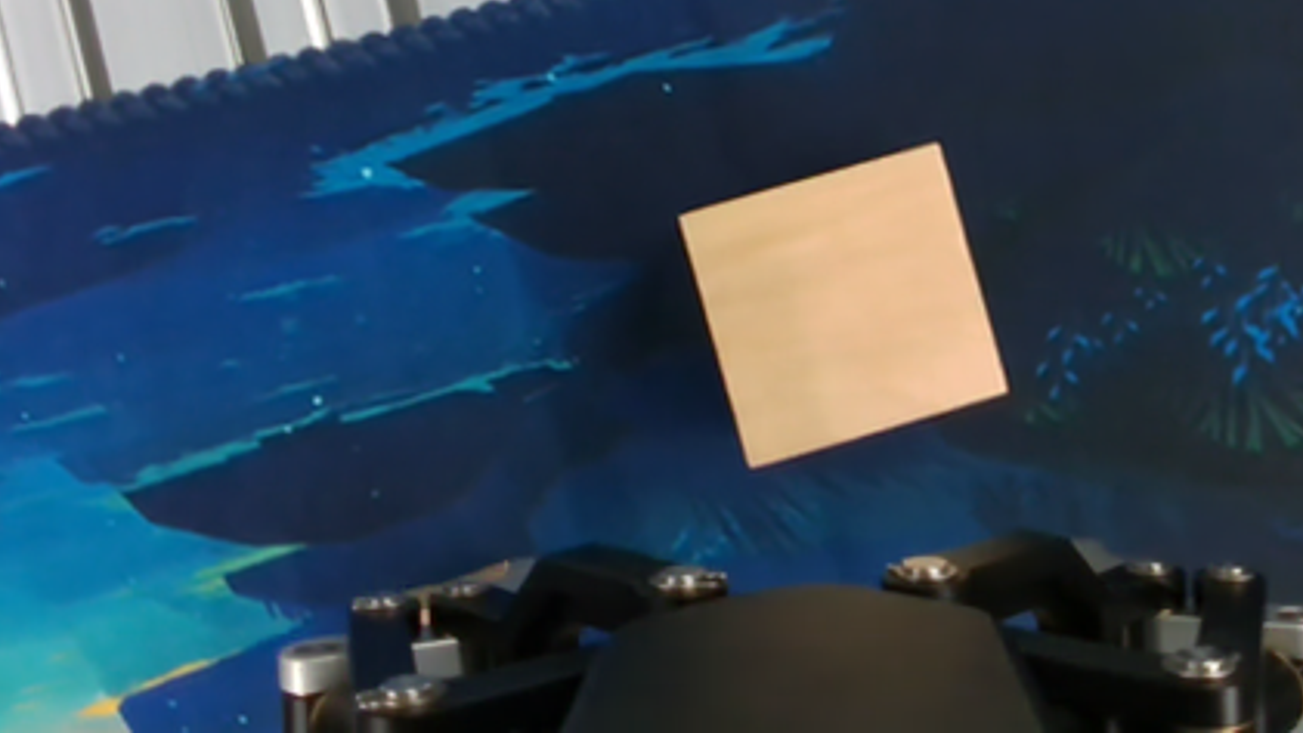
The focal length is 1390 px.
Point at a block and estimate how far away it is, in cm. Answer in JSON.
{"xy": [834, 264], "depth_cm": 31.2}
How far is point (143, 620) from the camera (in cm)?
36.0
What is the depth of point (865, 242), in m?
0.31
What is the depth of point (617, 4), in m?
0.37
